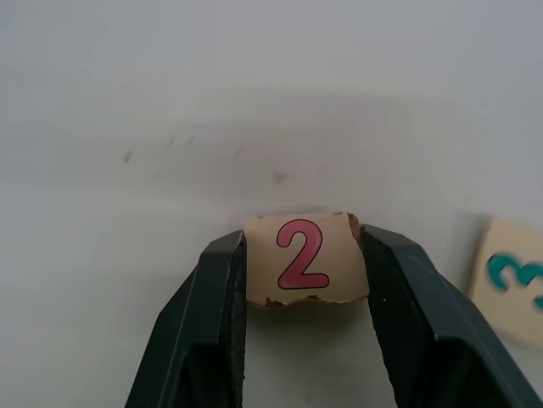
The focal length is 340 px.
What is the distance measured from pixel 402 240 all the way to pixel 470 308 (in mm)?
23

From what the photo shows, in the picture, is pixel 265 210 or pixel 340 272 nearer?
pixel 340 272

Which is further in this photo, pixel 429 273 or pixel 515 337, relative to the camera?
pixel 515 337

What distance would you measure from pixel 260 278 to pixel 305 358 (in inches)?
1.02

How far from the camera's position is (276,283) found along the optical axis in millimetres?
91

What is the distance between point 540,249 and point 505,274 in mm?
16

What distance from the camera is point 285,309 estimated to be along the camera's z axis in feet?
0.334

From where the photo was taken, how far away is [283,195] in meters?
0.117

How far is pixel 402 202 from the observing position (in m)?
0.116

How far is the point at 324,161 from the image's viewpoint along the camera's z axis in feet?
0.403

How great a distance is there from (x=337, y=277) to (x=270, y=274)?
0.060ft

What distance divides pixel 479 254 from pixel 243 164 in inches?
3.31

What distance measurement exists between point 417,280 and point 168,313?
0.163 ft

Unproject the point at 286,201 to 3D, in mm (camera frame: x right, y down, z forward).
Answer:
(5, -1, 116)

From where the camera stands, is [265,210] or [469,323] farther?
[265,210]

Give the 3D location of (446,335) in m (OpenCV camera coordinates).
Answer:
(0.030, 0.023, 0.057)

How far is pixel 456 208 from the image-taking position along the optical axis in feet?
0.376

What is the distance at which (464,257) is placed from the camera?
0.107 metres

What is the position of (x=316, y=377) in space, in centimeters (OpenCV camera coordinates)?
(1.2, 4.6, 8.8)

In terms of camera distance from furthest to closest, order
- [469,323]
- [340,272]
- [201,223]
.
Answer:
[201,223] > [340,272] > [469,323]

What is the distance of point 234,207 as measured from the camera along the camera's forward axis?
11.5 cm

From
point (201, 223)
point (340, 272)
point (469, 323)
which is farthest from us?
point (201, 223)

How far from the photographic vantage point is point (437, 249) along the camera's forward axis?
0.108 metres
